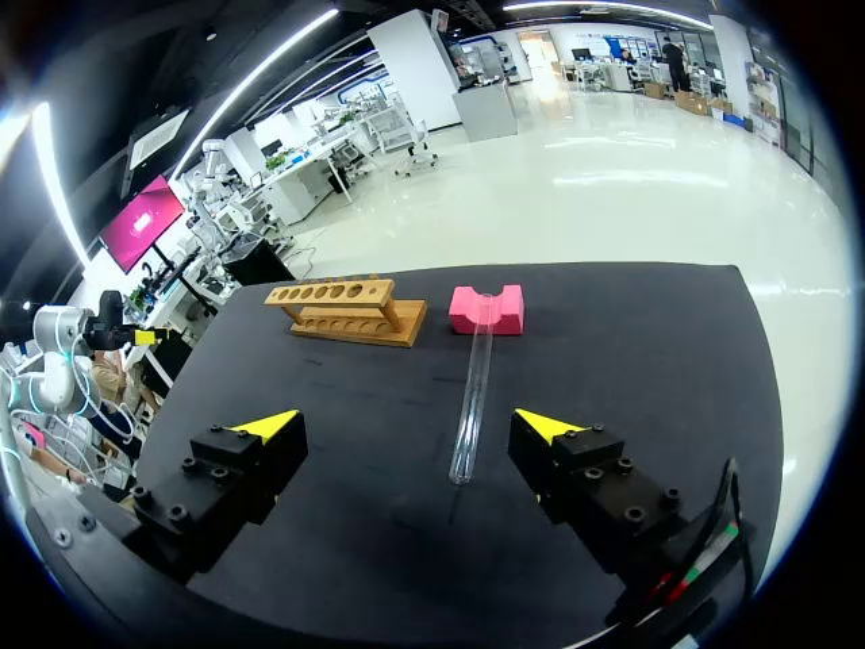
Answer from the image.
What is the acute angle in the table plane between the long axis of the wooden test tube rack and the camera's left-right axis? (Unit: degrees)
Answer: 16
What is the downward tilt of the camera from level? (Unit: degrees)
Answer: 46
